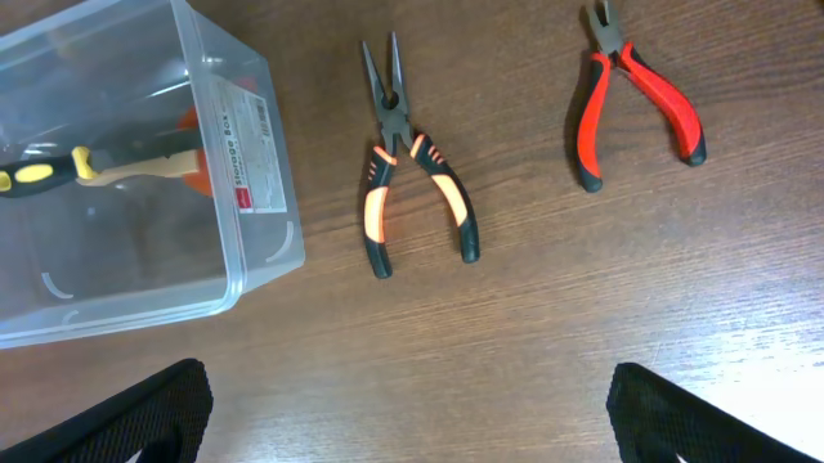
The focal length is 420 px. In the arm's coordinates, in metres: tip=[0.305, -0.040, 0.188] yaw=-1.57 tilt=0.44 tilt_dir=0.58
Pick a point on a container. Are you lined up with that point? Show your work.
Container: at (138, 252)
Going straight down, the gripper lands at: (482, 264)
Offset right in the picture ≈ -0.296 m
Offset up in the picture ≈ -0.003 m
Picture right, in the arm's axes = (cos(yaw), sin(yaw)) = (cos(-1.57), sin(-1.57)) = (0.001, -1.000)
Picture up, in the arm's axes = (-sin(yaw), cos(yaw)) = (1.000, 0.001)
Move = offset right · picture right + offset up · picture up = -0.296 · (0.001, -1.000) + (-0.003) · (1.000, 0.001) = (-0.003, 0.296) m
Target = tip + move = (0.305, -0.040) + (-0.003, 0.296) = (0.302, 0.256) m
Length of the move = √((-0.003)² + 0.296²) = 0.296 m
Lined up (within 0.02 m)? 0.296 ≥ 0.02, so no
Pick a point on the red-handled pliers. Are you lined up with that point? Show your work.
Red-handled pliers: at (616, 50)
Going straight down, the gripper lands at: (482, 264)
Offset right in the picture ≈ 0.078 m
Offset up in the picture ≈ 0.133 m
Picture right, in the arm's axes = (cos(yaw), sin(yaw)) = (cos(-1.57), sin(-1.57)) = (0.001, -1.000)
Picture up, in the arm's axes = (-sin(yaw), cos(yaw)) = (1.000, 0.001)
Move = offset right · picture right + offset up · picture up = 0.078 · (0.001, -1.000) + 0.133 · (1.000, 0.001) = (0.133, -0.078) m
Target = tip + move = (0.305, -0.040) + (0.133, -0.078) = (0.438, -0.118) m
Length of the move = √(0.133² + (-0.078)²) = 0.154 m
Lined up (within 0.02 m)? 0.154 ≥ 0.02, so no
